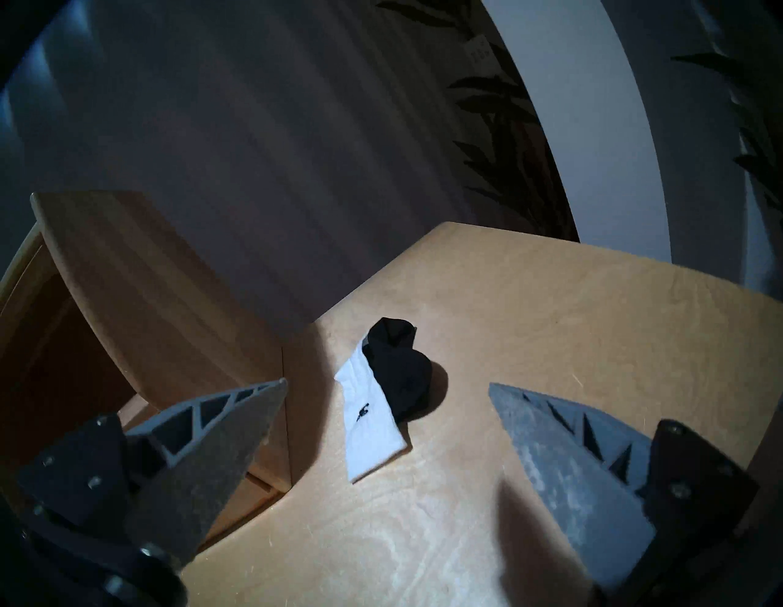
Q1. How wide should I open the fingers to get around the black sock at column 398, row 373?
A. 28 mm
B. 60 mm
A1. B.

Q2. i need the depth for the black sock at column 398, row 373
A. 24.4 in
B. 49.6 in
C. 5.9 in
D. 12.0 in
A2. D.

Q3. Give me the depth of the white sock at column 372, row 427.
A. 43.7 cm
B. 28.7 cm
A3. B.

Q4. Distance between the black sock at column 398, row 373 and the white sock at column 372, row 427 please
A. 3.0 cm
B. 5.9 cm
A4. B.

